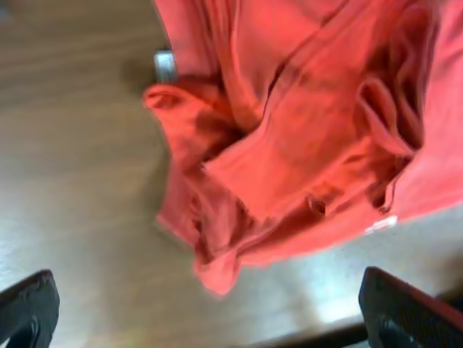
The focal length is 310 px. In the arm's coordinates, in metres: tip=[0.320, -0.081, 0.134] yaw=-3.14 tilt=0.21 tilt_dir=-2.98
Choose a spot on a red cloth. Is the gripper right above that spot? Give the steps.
Red cloth: at (288, 112)
Spot straight below the gripper: (168, 143)
Error right in the image ≈ 0.082 m
Error up in the image ≈ 0.021 m
Image right, in the arm's axes = (cos(yaw), sin(yaw)) = (cos(-3.14), sin(-3.14)) = (-1.000, -0.002)
Image up, in the arm's axes = (-sin(yaw), cos(yaw)) = (0.002, -1.000)
Move = error right × image right + error up × image up = 0.082 × (-1.000, -0.002) + 0.021 × (0.002, -1.000) = (-0.082, -0.021) m
New position = tip + move = (0.320, -0.081) + (-0.082, -0.021) = (0.238, -0.102) m
Length of the move = √((-0.082)² + (-0.021)²) = 0.085 m
Lined up (within 0.02 m)? 0.085 ≥ 0.02, so no
